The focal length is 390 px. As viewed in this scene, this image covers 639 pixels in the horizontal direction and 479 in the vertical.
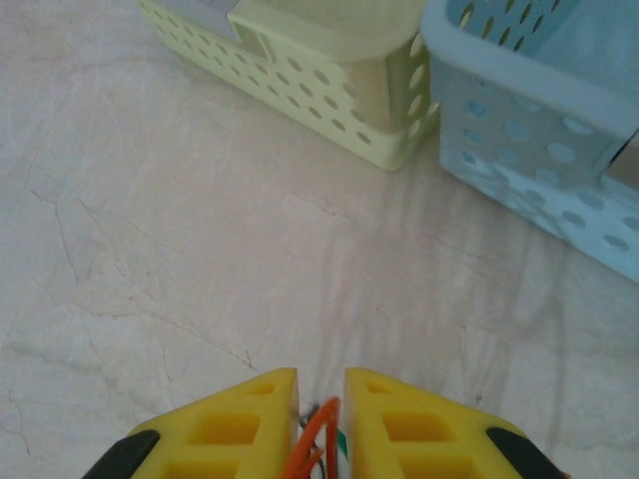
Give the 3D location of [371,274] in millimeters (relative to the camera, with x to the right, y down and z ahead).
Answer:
(25, 15, 175)

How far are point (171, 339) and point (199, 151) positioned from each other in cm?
10.8

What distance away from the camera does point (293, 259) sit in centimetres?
18.7

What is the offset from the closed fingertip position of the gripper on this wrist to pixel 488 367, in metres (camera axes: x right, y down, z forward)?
(0.065, 0.014, 0.057)

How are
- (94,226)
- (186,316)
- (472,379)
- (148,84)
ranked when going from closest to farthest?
1. (472,379)
2. (186,316)
3. (94,226)
4. (148,84)

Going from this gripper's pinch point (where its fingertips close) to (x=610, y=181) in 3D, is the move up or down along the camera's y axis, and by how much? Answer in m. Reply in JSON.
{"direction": "up", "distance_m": 0.052}

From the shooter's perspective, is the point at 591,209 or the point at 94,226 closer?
the point at 591,209

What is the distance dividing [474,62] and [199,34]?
154mm

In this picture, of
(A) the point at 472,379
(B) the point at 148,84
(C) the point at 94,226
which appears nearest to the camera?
(A) the point at 472,379

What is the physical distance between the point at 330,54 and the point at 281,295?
0.10 metres

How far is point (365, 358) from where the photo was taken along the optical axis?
16.2cm

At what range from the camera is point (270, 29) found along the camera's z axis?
12.9 centimetres

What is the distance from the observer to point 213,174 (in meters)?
0.22

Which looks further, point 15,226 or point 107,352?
point 15,226

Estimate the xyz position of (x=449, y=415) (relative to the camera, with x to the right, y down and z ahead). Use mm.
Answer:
(23, 30, 68)

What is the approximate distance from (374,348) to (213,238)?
98mm

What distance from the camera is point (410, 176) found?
0.619 feet

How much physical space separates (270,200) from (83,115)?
16.2 centimetres

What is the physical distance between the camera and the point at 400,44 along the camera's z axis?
113mm

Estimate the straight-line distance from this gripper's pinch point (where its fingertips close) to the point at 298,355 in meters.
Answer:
0.08

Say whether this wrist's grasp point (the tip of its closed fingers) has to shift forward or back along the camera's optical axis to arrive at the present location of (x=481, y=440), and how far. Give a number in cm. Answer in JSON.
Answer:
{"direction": "back", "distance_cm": 3.3}

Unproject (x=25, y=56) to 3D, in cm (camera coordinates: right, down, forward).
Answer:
(-23.0, -14.7, 30.9)

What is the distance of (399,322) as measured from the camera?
0.16 meters

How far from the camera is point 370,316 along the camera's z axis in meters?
0.17

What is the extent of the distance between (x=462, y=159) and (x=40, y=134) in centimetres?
27.6

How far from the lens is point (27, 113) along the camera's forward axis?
0.921 feet

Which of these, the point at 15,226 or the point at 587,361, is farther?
the point at 15,226
